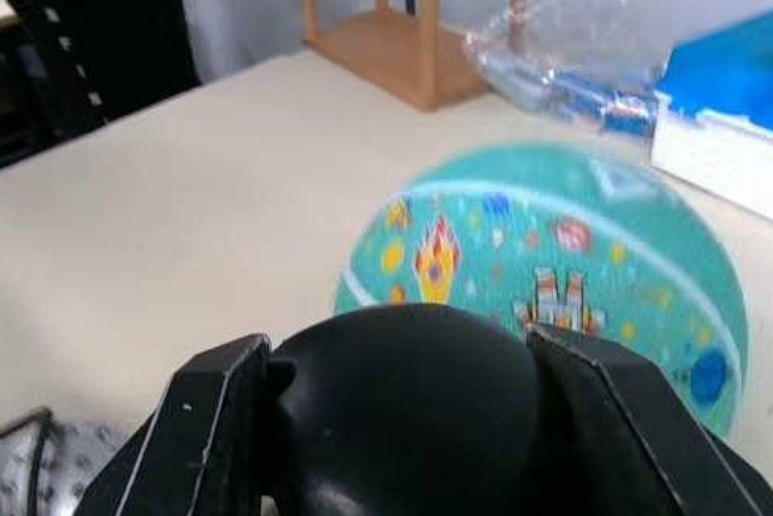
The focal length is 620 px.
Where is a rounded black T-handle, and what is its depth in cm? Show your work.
Position in the image: (419, 424)
Opposite edges: (268, 452), (559, 468)
Span in pixels = sqrt((559 - 268)^2 + (468 - 452)^2) = 291 px
Actual span: about 3.8 cm
Depth = focal length * actual span / span in pixels = 620 * 3.8 / 291 = 8.1 cm
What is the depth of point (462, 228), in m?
0.240
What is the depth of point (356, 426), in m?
0.078
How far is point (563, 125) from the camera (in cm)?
61.5
